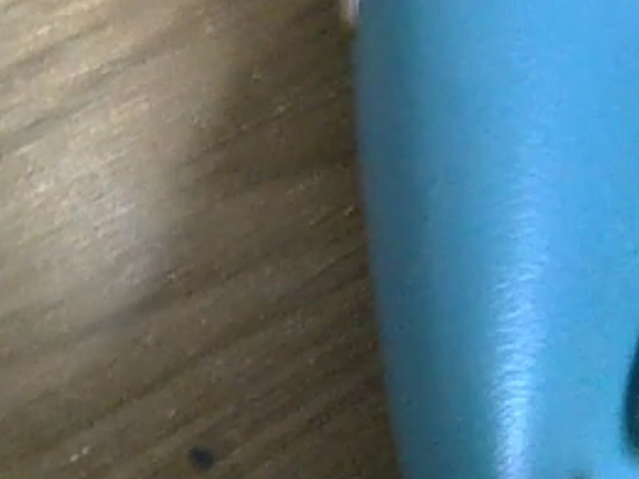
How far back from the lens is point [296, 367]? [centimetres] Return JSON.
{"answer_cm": 9.4}
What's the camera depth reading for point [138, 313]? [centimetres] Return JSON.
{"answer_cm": 8.5}
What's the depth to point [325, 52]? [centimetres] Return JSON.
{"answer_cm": 9.0}
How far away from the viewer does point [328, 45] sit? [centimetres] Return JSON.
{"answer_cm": 9.0}
